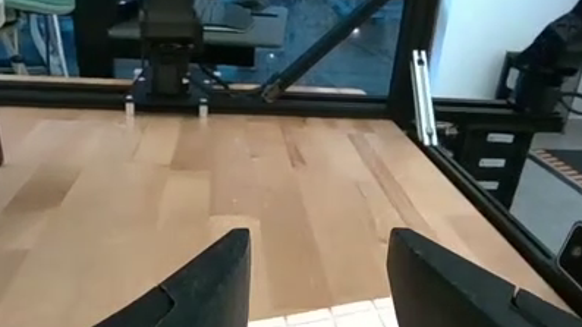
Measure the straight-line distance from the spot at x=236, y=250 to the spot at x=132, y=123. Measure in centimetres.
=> 62.1
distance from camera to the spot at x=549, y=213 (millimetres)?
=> 1988
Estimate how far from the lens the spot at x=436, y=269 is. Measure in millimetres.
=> 82
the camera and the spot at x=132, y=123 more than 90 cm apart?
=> no
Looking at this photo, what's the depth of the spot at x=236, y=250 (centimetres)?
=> 9.2
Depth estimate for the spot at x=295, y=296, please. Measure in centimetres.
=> 35.9
